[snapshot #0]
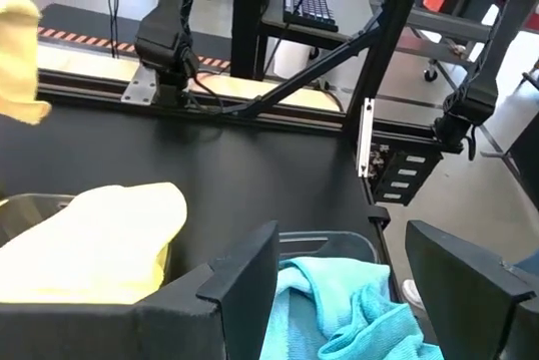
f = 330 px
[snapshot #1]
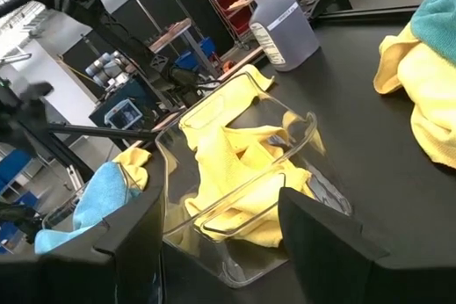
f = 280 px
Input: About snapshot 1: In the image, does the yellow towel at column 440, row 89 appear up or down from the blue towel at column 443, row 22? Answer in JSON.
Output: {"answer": "down"}
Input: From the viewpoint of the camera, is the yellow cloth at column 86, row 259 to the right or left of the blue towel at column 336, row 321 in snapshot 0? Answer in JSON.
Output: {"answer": "left"}
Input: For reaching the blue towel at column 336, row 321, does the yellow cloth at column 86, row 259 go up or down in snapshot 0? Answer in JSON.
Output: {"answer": "down"}
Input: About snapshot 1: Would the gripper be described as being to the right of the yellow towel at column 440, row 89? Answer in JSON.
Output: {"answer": false}
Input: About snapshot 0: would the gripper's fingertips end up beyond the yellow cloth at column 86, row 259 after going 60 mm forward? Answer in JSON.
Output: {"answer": false}
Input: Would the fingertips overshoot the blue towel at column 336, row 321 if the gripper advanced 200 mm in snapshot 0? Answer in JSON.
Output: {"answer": true}
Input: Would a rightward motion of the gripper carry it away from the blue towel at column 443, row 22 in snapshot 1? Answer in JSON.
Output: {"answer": false}
